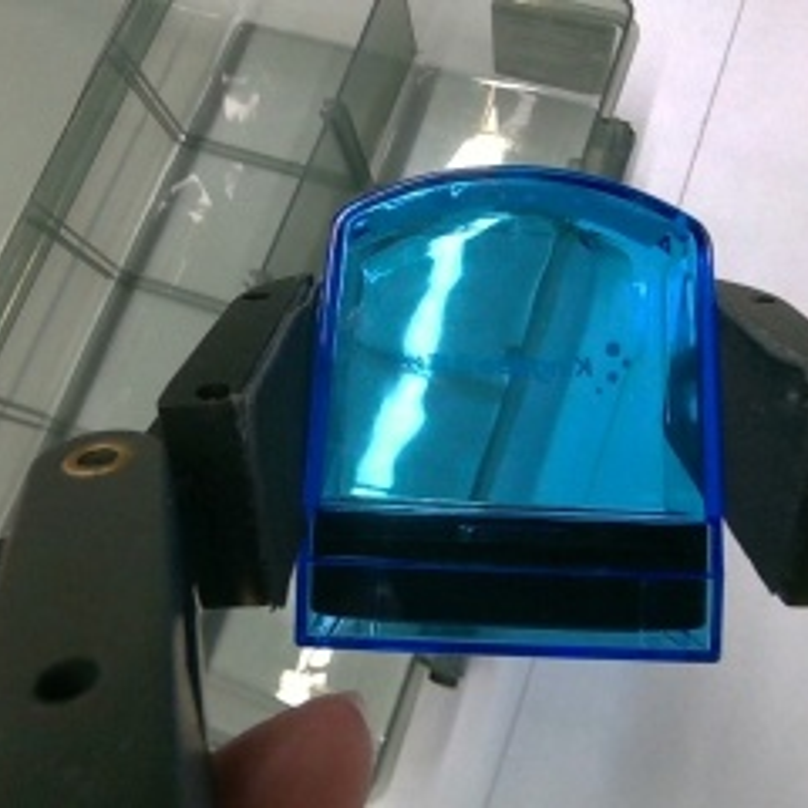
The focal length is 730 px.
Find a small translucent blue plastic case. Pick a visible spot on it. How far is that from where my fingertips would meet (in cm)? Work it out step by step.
Where the fingertips would meet: pixel (487, 372), depth ≈ 10.8 cm
Small translucent blue plastic case: pixel (516, 486), depth ≈ 8.4 cm
Ahead = object depth - fingertip depth = 8.4 - 10.8 = -2.4 cm
Right of the fingertips ≈ 0.2 cm
Down from the fingertips ≈ 1.4 cm
Total distance = sqrt(ahead^2 + right^2 + down^2) = sqrt((-2.4)^2 + 0.2^2 + 1.4^2) = 2.8 cm
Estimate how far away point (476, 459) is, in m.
0.085
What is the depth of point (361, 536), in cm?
8.2
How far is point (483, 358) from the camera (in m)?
0.088
